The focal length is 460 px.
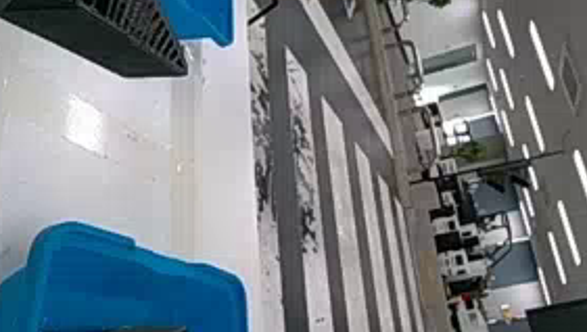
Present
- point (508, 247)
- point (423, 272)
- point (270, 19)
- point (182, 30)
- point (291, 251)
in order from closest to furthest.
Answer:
point (182, 30), point (291, 251), point (270, 19), point (423, 272), point (508, 247)

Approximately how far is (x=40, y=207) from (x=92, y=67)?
6.51 inches

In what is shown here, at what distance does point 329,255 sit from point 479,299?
615.1cm

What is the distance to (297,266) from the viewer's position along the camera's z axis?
106.51 inches

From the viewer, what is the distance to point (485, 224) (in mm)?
7986

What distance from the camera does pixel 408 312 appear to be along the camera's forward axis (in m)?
5.389

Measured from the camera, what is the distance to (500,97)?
289.27 inches

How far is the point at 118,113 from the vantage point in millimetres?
506

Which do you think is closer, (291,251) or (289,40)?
(291,251)

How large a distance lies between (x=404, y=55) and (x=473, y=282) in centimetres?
439.1

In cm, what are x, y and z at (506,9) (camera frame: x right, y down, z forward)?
(340.5, -251.4, 703.2)

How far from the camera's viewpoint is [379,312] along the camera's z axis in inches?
160.90

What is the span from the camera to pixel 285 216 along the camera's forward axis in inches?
107.20

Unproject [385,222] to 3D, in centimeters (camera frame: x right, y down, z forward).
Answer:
(110.5, 67.4, 531.2)

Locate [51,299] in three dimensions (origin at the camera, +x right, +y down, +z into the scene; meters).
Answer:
(-0.185, 0.104, 0.368)

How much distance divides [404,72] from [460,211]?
2.750 meters

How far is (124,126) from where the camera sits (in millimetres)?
510

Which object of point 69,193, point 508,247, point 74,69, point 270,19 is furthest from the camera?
point 508,247

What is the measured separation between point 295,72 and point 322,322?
6.303 feet

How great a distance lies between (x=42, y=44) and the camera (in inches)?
17.32

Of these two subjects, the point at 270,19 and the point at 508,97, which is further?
the point at 508,97

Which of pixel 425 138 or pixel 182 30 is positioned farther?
pixel 425 138

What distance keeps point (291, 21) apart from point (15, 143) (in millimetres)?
3700
